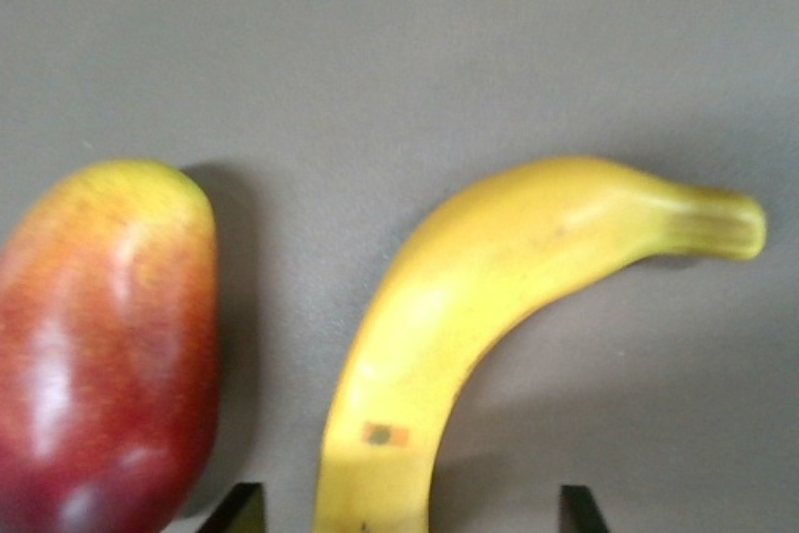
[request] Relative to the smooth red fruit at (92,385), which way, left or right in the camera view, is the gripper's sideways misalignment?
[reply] Right
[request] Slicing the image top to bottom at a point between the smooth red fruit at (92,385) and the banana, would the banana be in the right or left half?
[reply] Right
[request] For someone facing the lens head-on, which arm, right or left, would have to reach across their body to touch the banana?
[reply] Right
